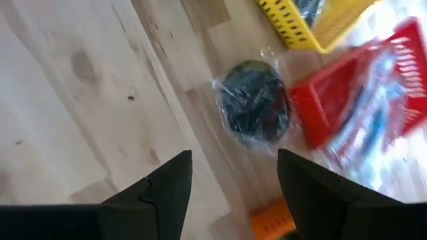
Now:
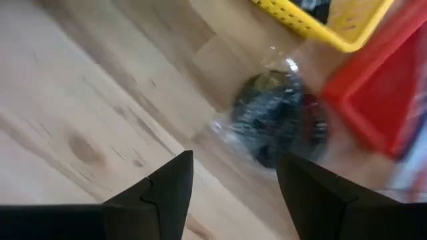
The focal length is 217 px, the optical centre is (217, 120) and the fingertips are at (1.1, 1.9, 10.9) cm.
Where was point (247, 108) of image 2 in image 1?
[236, 82]
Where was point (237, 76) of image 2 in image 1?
[236, 56]
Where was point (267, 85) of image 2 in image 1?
[257, 67]
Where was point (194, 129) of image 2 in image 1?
[190, 84]
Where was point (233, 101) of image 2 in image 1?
[227, 74]
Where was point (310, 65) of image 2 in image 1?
[286, 68]
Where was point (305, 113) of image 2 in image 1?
[277, 100]
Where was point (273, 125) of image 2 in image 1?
[253, 99]
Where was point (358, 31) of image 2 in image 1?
[330, 40]
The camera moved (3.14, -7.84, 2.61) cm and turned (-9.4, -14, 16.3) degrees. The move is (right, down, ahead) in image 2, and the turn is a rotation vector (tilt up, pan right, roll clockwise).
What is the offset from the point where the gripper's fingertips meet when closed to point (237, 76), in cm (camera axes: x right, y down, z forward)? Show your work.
Match in image 1: (236, 56)
Lens distortion: small
Corrected for the turn = (236, 56) rotated by (9.4, 14, -16.3) degrees = (267, 0)
Disparity in y = 0 - 76 = -76 px
Pixels from centre = 0 - 120 = -120 px
Depth = (focal length * move down - pixels from centre * move ahead) / disparity = (217 * (-7.84) - (-120) * 2.61) / (-76) = (-1701.28 - (-313.2)) / (-76) = -1388.08 / (-76) = 18.3 cm
Right of the camera = (x - centre x) * depth / focal length = (237 - 217) * 18.3 / 217 = 1.7 cm
Down from the camera = (y - centre y) * depth / focal length = (76 - 120) * 18.3 / 217 = -3.7 cm
Offset = (right, down, depth) - fingertips = (1.7, -3.7, 18.3) - (1.1, 1.9, 10.9) = (0.6, -5.6, 7.4) cm
Would the fingertips close on that exact spot? no
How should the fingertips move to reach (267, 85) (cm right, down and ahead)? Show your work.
Match in image 1: (257, 67)
Lens distortion: small
Corrected for the turn = (257, 67) rotated by (9.4, 14, -16.3) degrees = (294, 3)
Disparity in y = 3 - 85 = -82 px
Pixels from centre = 3 - 120 = -117 px
Depth = (focal length * move down - pixels from centre * move ahead) / disparity = (217 * (-7.84) - (-117) * 2.61) / (-82) = (-1701.28 - (-305.37)) / (-82) = -1395.91 / (-82) = 17.0 cm
Right of the camera = (x - centre x) * depth / focal length = (267 - 217) * 17.0 / 217 = 3.9 cm
Down from the camera = (y - centre y) * depth / focal length = (85 - 120) * 17.0 / 217 = -2.7 cm
Offset = (right, down, depth) - fingertips = (3.9, -2.7, 17.0) - (1.1, 1.9, 10.9) = (2.8, -4.6, 6.1) cm
Would the fingertips close on that exact spot? no
